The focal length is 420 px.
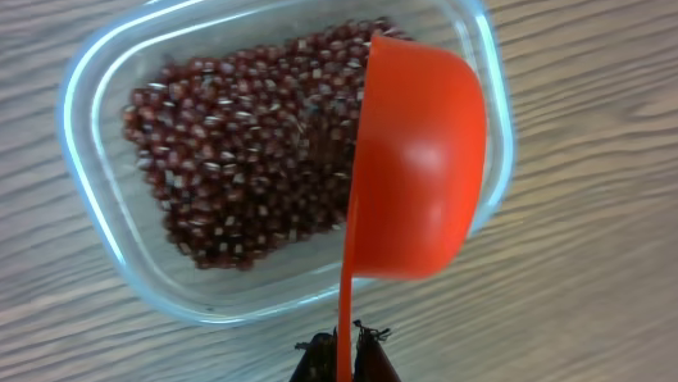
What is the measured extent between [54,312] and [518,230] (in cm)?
26.1

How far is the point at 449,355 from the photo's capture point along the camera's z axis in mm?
259

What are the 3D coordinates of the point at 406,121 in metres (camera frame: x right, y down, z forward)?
(0.017, -0.017, 0.104)

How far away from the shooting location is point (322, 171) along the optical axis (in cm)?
19.9

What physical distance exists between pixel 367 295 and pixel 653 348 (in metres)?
0.23

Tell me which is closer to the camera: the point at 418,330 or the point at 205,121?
the point at 205,121

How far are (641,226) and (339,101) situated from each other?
233mm

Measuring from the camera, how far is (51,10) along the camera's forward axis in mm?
192

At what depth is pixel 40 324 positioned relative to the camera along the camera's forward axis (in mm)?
208

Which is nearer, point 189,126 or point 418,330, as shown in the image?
point 189,126

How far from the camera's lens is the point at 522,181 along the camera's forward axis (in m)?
0.25

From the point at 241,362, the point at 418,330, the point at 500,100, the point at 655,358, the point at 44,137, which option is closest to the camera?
the point at 500,100

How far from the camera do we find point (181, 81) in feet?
0.57

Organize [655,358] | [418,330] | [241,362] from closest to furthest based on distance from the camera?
[241,362] → [418,330] → [655,358]

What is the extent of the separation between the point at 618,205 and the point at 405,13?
202 mm

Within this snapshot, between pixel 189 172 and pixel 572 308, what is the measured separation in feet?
0.85

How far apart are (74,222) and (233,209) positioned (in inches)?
3.37

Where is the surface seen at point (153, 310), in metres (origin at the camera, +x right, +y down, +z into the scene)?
(-0.097, 0.063, 0.218)

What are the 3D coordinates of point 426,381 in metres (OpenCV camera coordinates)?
(0.056, 0.121, 0.258)

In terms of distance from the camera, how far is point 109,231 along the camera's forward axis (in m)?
0.14

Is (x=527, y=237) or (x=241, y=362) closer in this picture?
(x=241, y=362)

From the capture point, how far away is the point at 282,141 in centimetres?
19.4

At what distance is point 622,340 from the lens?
287 millimetres
